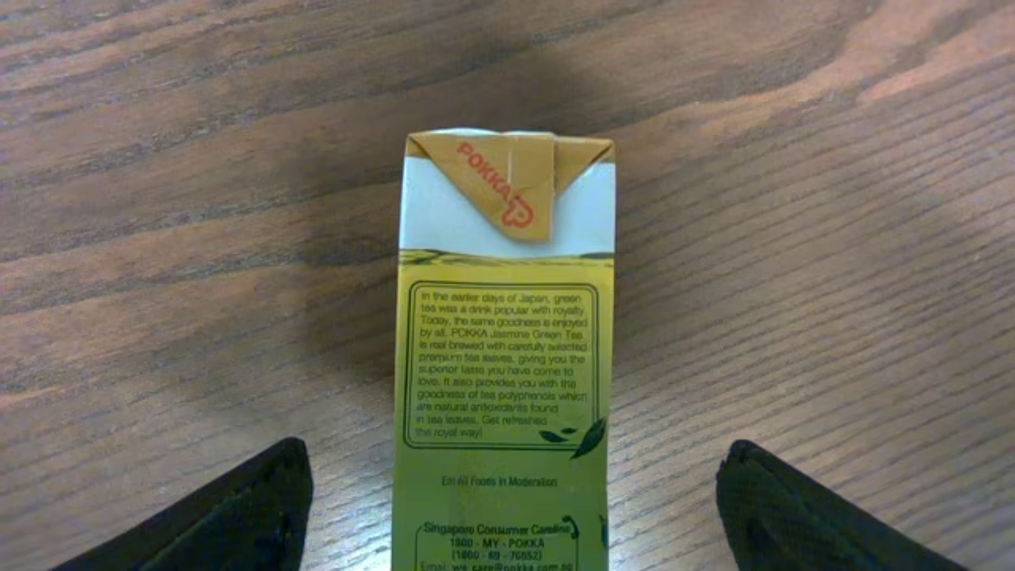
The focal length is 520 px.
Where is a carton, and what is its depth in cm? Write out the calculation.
Pixel: (509, 192)
Edge pixels: (398, 349), (612, 354)
Size in the image = √((612 - 398)² + (354 - 349)²) = 214 px
Actual size ≈ 3.6 cm
Depth = focal length · actual size / size in the image = 520 · 3.6 / 214 = 8.7 cm
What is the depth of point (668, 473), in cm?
14.6
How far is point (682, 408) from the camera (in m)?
0.147
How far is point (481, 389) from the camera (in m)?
0.087
